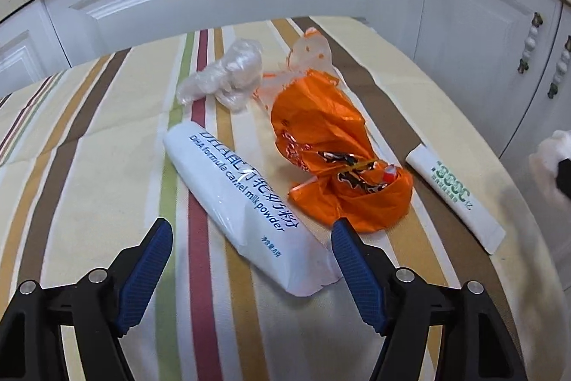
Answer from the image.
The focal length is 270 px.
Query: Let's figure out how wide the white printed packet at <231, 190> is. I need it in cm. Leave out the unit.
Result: 3.4
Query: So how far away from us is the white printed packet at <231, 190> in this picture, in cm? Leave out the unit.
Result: 14.0
